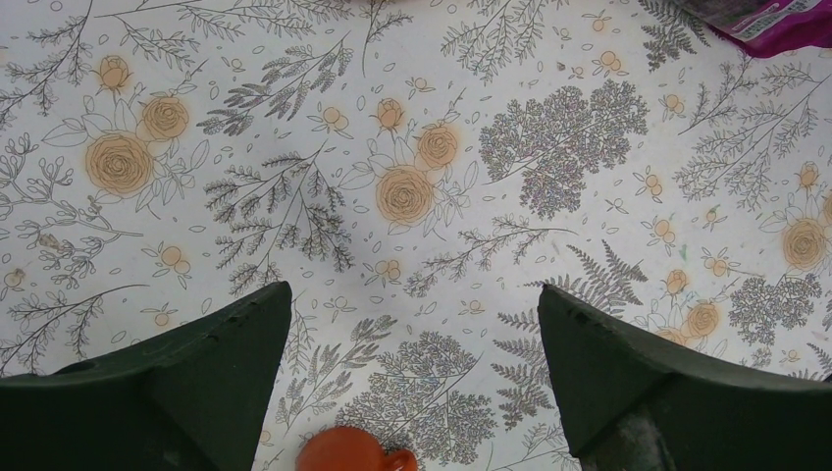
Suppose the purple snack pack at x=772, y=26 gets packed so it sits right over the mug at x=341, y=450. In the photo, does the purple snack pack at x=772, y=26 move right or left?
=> Left
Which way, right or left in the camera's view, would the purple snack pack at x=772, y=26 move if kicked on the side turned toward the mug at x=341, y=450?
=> Right
